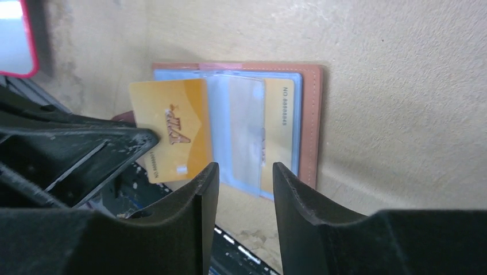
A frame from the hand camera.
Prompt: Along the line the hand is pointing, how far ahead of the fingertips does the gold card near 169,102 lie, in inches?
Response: 2.2 inches

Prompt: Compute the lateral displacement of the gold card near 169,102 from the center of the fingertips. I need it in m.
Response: 0.056 metres left

